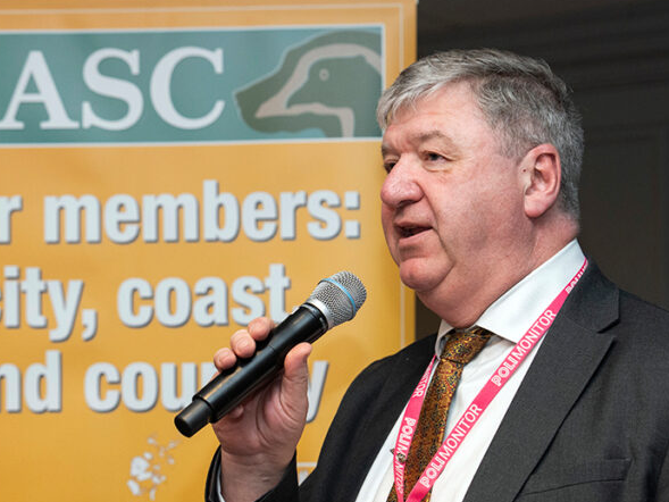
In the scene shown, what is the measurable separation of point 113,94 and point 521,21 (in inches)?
101

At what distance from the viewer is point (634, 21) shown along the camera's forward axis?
13.9 feet

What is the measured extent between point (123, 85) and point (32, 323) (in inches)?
20.2

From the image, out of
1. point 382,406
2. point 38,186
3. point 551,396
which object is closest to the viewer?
point 551,396

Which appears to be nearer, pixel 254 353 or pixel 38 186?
pixel 254 353

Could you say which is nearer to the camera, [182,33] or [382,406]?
[382,406]

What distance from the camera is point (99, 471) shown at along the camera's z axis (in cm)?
217

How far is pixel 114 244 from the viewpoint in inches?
86.4

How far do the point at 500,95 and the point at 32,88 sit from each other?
108cm

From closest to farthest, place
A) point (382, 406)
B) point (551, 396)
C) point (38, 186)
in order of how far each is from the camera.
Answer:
1. point (551, 396)
2. point (382, 406)
3. point (38, 186)

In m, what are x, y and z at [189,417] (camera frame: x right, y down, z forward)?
(-0.18, 0.20, 1.32)

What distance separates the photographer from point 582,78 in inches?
177

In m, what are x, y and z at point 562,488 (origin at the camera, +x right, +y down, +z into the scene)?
(0.27, 0.28, 1.31)

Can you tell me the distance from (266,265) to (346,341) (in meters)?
0.22

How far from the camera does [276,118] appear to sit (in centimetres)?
223

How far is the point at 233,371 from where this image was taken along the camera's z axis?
141 centimetres

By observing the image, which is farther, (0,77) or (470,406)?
(0,77)

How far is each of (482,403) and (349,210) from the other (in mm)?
845

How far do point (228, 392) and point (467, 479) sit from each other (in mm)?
320

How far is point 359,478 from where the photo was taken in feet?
5.25

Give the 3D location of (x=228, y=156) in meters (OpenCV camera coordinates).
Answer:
(-0.21, -0.19, 2.22)

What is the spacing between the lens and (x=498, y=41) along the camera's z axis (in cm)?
451

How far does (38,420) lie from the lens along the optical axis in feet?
7.11
